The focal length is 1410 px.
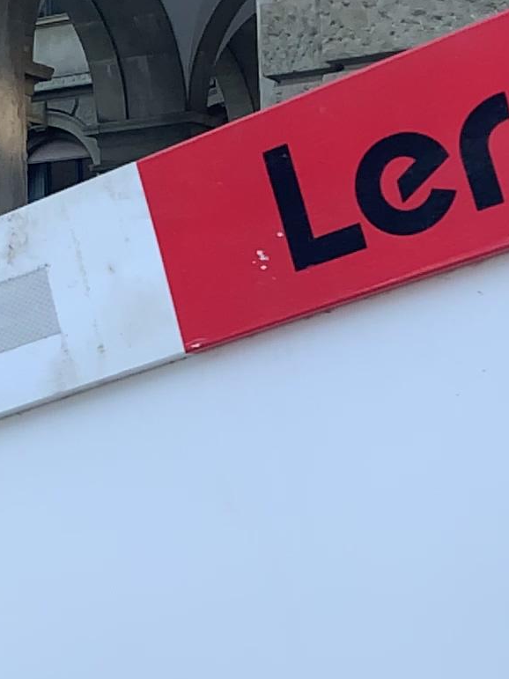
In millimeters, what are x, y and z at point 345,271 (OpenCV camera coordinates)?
(61, -45, 947)

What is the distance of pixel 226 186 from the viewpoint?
988 millimetres

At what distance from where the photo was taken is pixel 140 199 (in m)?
1.02

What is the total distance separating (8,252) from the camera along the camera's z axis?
3.47ft

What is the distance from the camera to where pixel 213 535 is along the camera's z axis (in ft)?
3.31

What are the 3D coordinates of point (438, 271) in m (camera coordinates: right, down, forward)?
(0.12, -0.04, 0.93)

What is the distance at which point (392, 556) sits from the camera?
37.5 inches

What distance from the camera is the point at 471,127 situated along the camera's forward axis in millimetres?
914

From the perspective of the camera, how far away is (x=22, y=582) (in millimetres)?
1080

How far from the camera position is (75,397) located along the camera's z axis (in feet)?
3.49

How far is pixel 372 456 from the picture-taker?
96 centimetres
